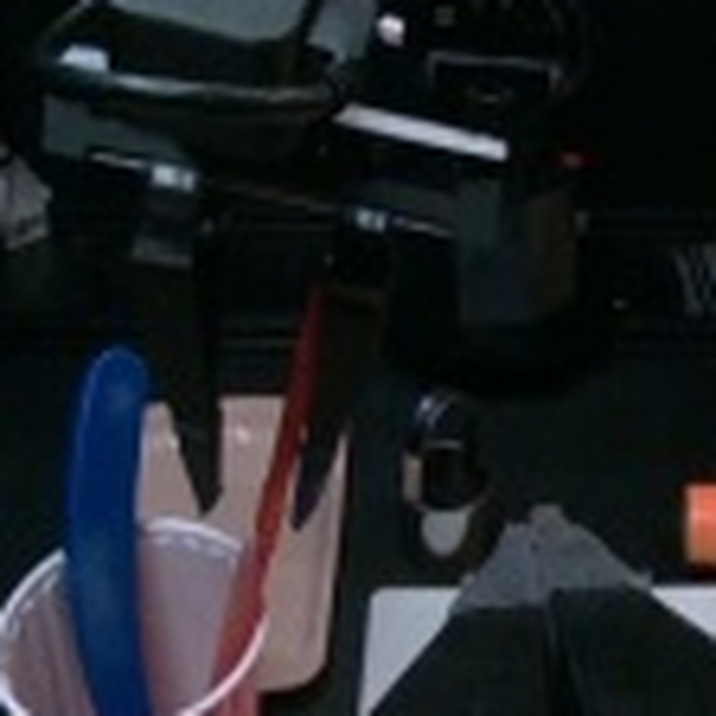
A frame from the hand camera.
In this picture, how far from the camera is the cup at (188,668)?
41.7 cm or so.
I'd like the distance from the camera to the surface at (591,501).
Looks like 60.1 cm.
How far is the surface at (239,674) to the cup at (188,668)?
Straight line: 6.9 cm.
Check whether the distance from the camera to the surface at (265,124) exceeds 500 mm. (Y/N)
N
